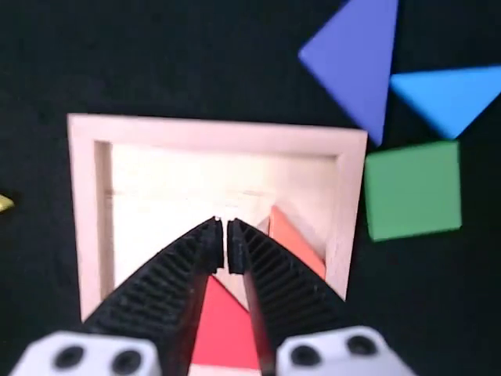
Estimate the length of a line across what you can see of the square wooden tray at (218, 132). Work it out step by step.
Real size ≈ 12.7 cm
Opposite edges: (74, 216), (358, 196)
Apparent size = √((358 - 74)² + (216 - 196)²) = 285 px
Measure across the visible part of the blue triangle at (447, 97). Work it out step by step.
Real size ≈ 2.7 cm
Opposite edges: (445, 69), (450, 138)
Apparent size = √((450 - 445)² + (138 - 69)²) = 69 px
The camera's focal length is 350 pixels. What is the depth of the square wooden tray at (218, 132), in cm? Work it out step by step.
Distance = focal length · real size / apparent size = 350 · 12.7 / 285 = 15.6 cm
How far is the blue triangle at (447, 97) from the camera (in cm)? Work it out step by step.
Distance = focal length · real size / apparent size = 350 · 2.7 / 69 = 13.7 cm
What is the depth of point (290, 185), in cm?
15.4
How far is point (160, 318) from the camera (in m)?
0.085
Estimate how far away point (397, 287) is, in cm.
16.4
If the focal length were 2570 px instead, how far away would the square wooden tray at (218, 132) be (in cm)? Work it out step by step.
Distance = focal length · real size / apparent size = 2570 · 12.7 / 285 = 114.5 cm
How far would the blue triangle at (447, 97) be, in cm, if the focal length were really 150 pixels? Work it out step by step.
Distance = focal length · real size / apparent size = 150 · 2.7 / 69 = 5.9 cm
